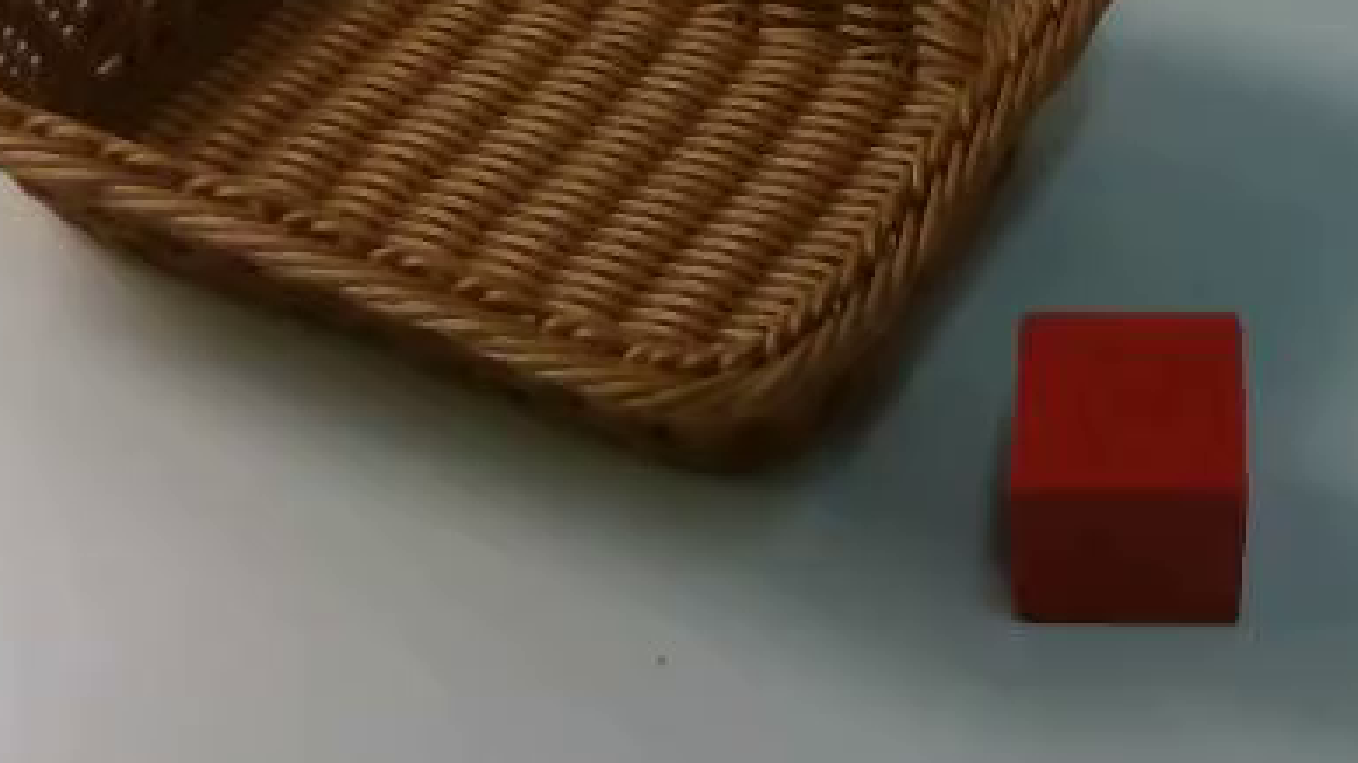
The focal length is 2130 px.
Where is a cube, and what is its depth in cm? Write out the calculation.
Location: (1132, 460)
Endpoints: (1128, 316), (1128, 621)
Span in pixels = 621 - 316 = 305 px
Physical span ~ 6.7 cm
Distance from the camera = focal length * physical span / span in pixels = 2130 * 6.7 / 305 = 46.8 cm
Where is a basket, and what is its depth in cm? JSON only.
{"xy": [586, 68], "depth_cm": 60.0}
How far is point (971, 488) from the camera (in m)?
0.502
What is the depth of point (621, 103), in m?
0.589
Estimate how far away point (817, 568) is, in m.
0.490
